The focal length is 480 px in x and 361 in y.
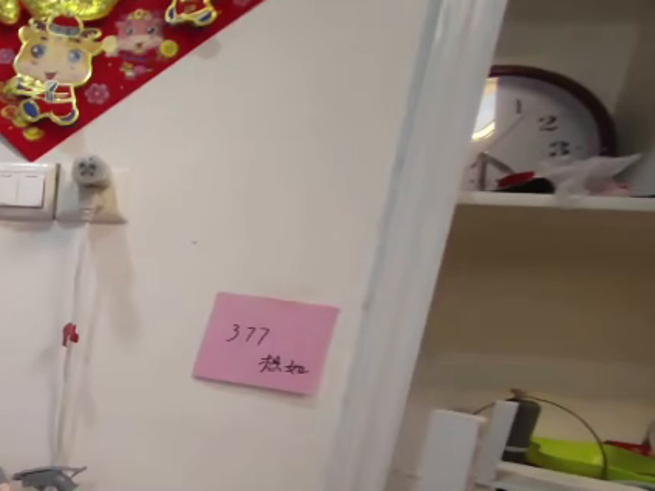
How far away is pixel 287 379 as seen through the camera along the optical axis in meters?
0.60

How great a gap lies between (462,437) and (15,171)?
26.98 inches

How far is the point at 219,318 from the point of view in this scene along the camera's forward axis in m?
0.58

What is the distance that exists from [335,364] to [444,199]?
0.25 metres

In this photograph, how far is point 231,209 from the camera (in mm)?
607

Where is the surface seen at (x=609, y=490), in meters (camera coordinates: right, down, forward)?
(0.386, 0.472, 0.892)

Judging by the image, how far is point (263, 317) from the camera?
601 millimetres

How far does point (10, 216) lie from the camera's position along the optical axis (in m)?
0.51

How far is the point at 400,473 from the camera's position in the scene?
74.8cm

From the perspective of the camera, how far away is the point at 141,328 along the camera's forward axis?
0.55m

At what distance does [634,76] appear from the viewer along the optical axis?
1.17 m

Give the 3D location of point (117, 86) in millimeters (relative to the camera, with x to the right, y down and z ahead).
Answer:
(-216, -238, 570)

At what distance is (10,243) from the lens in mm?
504

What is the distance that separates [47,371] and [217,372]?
0.21 metres

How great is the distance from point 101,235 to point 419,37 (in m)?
0.40

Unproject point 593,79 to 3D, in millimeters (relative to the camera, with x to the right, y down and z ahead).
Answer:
(522, -467, 1748)
